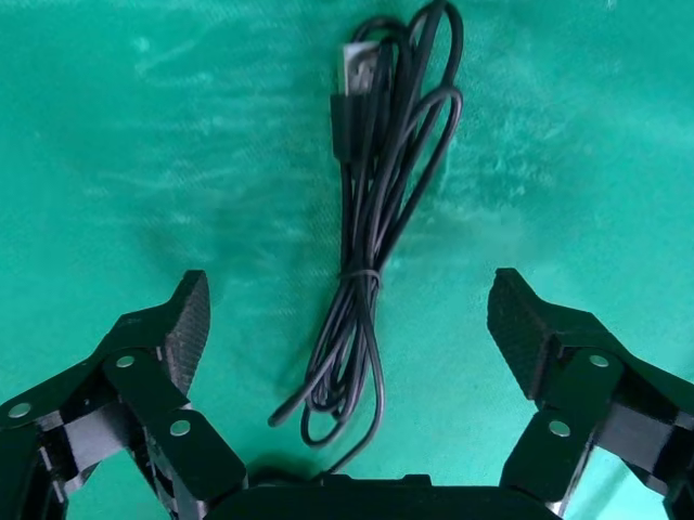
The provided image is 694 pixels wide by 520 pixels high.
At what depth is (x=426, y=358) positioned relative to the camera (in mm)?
187

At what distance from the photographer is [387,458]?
0.680ft

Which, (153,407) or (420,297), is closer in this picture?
(153,407)

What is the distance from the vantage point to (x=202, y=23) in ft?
0.42

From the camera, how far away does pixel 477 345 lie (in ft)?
0.62

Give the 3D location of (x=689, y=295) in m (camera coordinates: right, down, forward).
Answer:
(0.136, 0.014, 0.195)

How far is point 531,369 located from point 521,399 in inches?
3.40

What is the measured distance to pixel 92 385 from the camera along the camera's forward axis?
99 millimetres

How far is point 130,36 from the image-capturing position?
12.7 centimetres

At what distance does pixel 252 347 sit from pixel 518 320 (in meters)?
0.09

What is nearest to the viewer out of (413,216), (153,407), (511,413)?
(153,407)

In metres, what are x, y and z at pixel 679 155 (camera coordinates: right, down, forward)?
(0.114, -0.036, 0.168)

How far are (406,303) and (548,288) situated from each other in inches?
2.16

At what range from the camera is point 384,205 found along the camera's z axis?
151 millimetres

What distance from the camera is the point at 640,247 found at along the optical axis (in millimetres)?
181

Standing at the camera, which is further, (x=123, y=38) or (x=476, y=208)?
(x=476, y=208)

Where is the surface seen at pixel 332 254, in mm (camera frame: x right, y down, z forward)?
(-5, -2, 163)

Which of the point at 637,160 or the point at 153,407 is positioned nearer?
the point at 153,407

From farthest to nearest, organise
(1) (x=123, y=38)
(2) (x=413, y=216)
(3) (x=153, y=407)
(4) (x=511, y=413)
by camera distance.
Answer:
(4) (x=511, y=413)
(2) (x=413, y=216)
(1) (x=123, y=38)
(3) (x=153, y=407)

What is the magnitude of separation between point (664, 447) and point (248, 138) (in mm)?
129

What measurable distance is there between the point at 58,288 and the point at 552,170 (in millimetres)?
171

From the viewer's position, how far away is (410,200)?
0.509 feet

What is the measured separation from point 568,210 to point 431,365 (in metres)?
0.08
